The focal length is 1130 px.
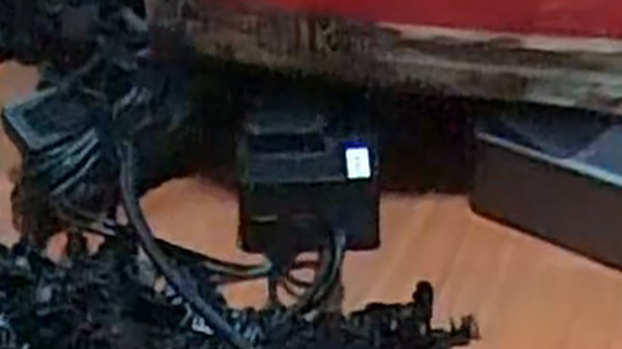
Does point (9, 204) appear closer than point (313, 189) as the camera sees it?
No

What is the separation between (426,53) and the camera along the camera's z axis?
0.573 metres

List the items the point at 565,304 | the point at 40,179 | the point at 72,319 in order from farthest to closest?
the point at 40,179 → the point at 565,304 → the point at 72,319

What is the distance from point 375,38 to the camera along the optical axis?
1.890 ft

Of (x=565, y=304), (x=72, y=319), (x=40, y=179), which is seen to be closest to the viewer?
(x=72, y=319)

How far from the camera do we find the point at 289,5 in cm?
58.4

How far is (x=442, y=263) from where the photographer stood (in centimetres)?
58.5

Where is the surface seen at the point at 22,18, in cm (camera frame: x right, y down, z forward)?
(-20.1, -10.9, 77.8)

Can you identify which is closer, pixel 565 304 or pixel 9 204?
pixel 565 304

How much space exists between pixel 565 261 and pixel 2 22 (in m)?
0.437

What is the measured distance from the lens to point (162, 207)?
0.628 m

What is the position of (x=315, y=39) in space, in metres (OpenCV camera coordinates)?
(0.002, -0.071, 0.592)

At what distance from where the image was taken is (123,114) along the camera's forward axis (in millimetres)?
613

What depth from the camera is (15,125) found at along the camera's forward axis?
2.028 ft

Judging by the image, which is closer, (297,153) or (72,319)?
(72,319)

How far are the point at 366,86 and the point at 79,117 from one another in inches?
6.17

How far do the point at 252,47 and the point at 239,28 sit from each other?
0.52 inches

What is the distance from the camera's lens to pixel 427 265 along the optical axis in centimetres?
58.5

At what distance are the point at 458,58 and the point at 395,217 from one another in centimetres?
9.6

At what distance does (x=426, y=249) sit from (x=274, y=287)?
0.286ft

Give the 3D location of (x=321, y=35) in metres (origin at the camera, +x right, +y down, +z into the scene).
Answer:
(0.005, -0.072, 0.588)

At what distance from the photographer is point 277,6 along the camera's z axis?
588 mm

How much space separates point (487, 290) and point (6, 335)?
259 millimetres
